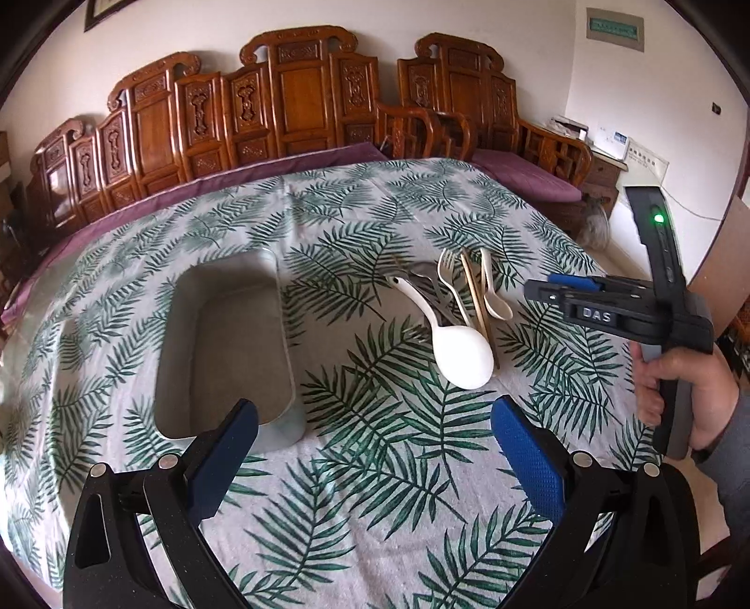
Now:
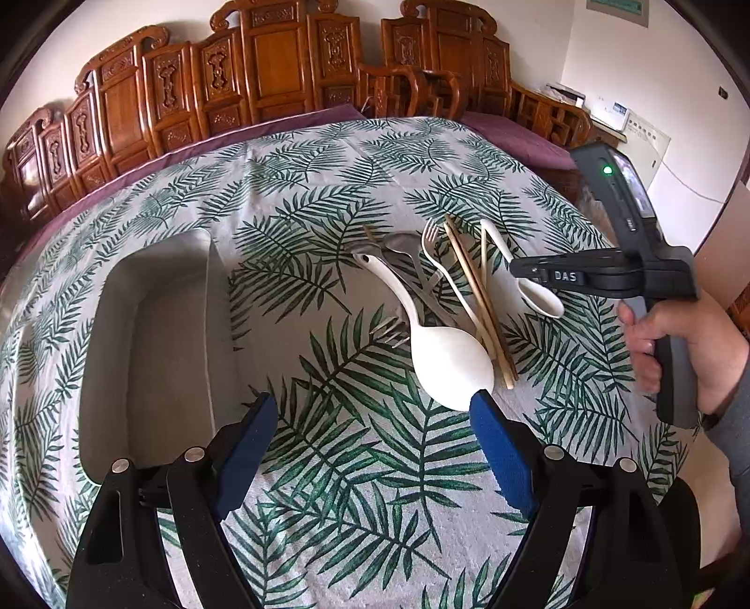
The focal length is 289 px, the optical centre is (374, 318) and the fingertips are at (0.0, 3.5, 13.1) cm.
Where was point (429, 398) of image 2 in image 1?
[446, 381]
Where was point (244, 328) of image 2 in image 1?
[300, 329]
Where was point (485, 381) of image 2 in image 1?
[490, 372]
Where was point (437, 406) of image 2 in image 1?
[452, 387]
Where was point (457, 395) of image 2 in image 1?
[467, 374]
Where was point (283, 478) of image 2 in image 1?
[334, 439]
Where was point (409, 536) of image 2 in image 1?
[433, 484]
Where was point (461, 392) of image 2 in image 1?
[471, 377]
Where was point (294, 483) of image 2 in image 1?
[343, 442]
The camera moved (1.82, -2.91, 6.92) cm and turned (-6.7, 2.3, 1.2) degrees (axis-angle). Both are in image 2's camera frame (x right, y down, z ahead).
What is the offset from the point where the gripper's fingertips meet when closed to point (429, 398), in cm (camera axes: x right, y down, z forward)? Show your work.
Same point in image 1: (446, 381)
Lens distortion: small
With the camera's turn undone = (446, 381) rotated by (6.7, -2.3, -1.2) degrees = (434, 345)
Parallax in y = 345 − 398 = -53 px
Pixels from centre = 345 − 318 = 27 px
Depth = (focal length × move down − pixels from centre × move ahead) / parallax = (289 × (-2.91) − 27 × 6.92) / (-53) = (-840.99 − 186.84) / (-53) = -1027.83 / (-53) = 19.4 cm
Right of the camera ≈ 3.8 cm
Down from the camera ≈ 5.5 cm
From the fingertips = (right, down, depth) − fingertips = (3.8, 5.5, 19.4) − (0.0, 3.5, 13.1) = (3.8, 2.0, 6.3) cm
Between the fingers? no
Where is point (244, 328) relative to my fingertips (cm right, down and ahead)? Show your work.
Same point in image 1: (300, 329)
Lens distortion: too large to triangulate
Depth by eye ≈ 21.9 cm
Right of the camera ≈ -10.6 cm
Down from the camera ≈ 0.8 cm
From the fingertips = (right, down, depth) − fingertips = (-10.6, 0.8, 21.9) − (0.0, 3.5, 13.1) = (-10.6, -2.7, 8.8) cm
Between the fingers? no
